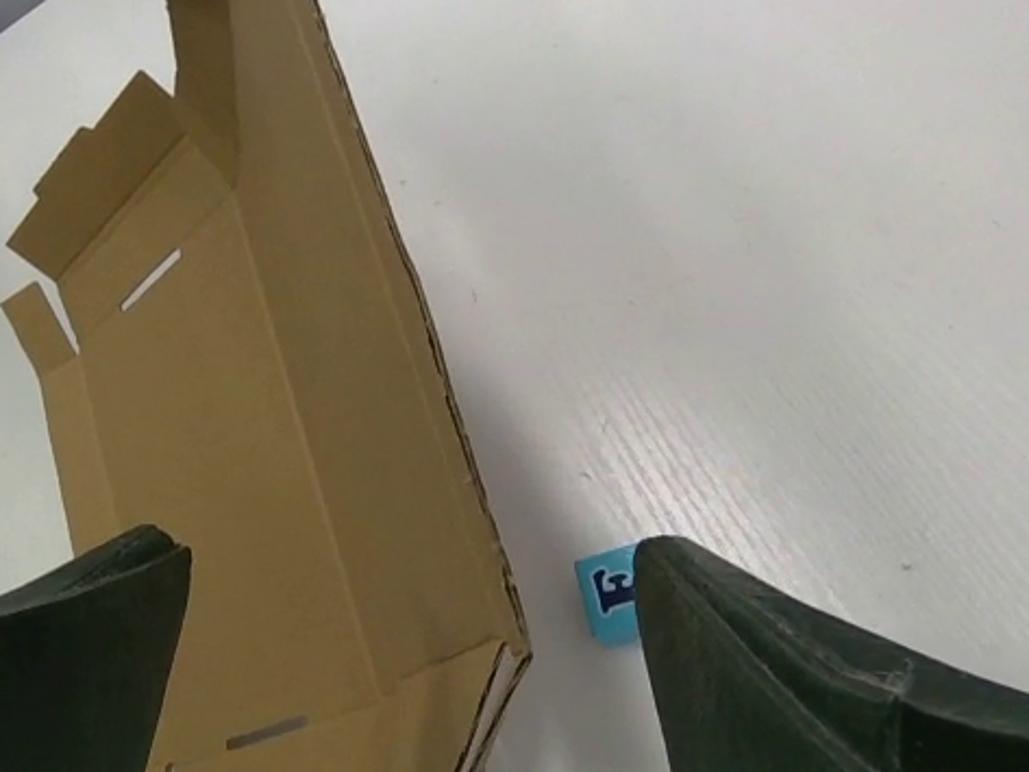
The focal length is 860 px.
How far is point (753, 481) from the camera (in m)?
0.316
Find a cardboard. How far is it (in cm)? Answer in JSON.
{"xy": [249, 401], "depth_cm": 33.7}
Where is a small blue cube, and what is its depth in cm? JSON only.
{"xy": [603, 575], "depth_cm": 30.4}
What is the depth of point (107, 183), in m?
0.377
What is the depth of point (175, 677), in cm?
35.9
